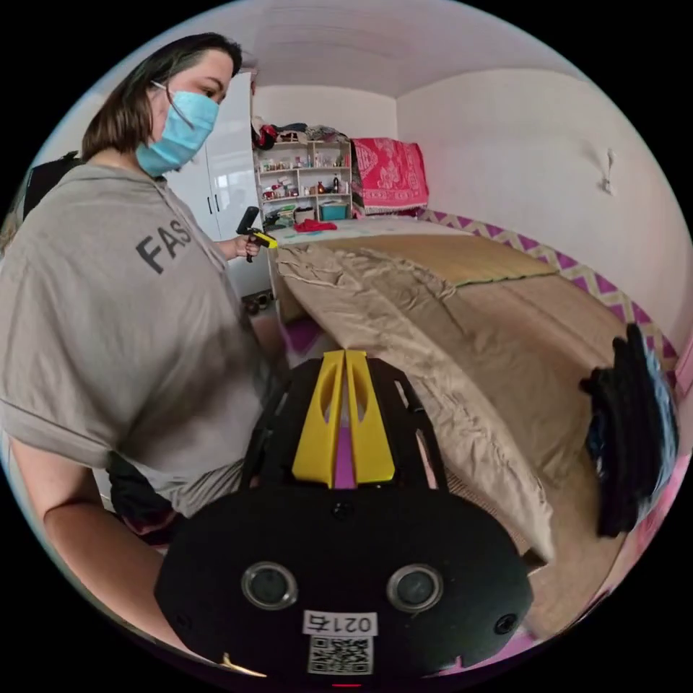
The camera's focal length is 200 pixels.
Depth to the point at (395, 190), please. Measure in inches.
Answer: 106.2 in
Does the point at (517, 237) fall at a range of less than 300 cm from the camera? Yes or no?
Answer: Yes
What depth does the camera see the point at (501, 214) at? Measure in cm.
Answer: 179.9 cm
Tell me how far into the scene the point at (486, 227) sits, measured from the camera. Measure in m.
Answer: 2.058 m
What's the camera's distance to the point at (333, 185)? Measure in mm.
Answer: 2842 mm
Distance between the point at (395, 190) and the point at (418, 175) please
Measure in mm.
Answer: 560 mm
